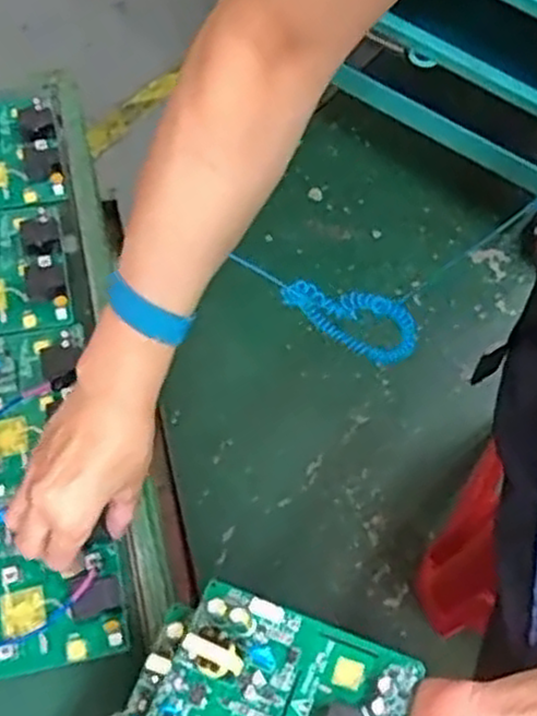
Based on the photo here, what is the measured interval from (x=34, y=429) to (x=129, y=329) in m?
0.189

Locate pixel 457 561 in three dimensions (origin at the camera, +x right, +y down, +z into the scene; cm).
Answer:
(20.0, 21.4, 83.4)

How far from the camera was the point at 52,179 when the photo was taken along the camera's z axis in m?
0.733

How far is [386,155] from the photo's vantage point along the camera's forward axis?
1.201m

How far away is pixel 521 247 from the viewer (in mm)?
1152

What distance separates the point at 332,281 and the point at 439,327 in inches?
6.47

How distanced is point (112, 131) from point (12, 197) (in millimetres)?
549

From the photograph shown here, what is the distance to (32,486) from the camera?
0.489m

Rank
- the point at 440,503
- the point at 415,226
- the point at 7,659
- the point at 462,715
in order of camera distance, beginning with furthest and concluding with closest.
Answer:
the point at 415,226 > the point at 440,503 > the point at 7,659 > the point at 462,715

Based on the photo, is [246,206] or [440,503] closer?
[246,206]

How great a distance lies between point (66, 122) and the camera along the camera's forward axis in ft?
2.540

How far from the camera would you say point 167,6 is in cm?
172.4

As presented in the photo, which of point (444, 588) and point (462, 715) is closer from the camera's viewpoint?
point (462, 715)

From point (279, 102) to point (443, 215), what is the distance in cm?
81.9

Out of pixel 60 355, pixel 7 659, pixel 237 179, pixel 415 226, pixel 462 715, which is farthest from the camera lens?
pixel 415 226

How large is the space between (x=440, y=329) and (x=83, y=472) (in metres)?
0.704

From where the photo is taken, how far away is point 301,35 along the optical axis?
360 mm

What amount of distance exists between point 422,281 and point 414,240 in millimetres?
75

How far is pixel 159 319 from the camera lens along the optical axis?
46.4 centimetres

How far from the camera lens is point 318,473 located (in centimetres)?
97.3

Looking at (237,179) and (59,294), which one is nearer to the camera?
(237,179)

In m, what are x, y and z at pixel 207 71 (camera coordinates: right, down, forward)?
(-0.029, -0.139, 0.385)

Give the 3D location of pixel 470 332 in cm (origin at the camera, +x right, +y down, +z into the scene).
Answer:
(27.9, -3.5, 108.3)
